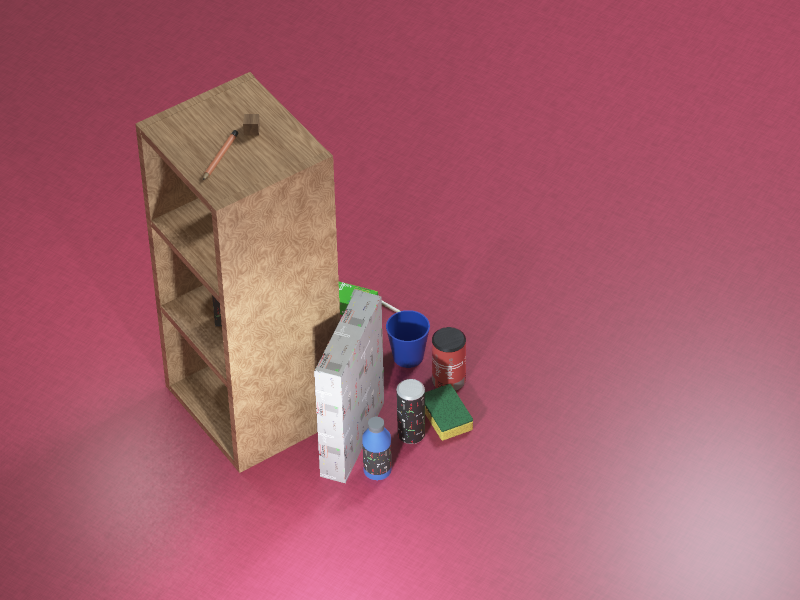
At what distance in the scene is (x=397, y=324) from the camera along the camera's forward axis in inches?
202.56

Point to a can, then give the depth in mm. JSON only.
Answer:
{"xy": [411, 411], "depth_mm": 4939}

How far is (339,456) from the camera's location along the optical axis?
4.894 meters

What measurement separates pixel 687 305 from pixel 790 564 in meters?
0.673

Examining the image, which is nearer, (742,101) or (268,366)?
(268,366)

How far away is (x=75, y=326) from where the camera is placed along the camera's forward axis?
5238 mm

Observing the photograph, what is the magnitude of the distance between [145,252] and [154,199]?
0.643m

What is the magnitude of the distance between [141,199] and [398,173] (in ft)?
1.782

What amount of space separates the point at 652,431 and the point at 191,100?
110.9 centimetres

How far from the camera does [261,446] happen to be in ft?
16.262

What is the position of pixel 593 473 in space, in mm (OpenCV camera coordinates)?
(366, 328, 4955)

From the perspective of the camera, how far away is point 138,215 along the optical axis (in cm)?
545.7

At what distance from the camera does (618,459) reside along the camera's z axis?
4.978 m

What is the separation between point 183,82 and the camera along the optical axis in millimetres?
5745

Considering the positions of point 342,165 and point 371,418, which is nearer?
point 371,418

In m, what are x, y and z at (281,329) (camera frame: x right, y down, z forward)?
(-0.216, 0.054, 4.774)

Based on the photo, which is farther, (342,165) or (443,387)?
(342,165)

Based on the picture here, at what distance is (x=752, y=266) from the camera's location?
209.83 inches

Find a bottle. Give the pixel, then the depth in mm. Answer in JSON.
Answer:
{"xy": [376, 450], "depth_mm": 4888}
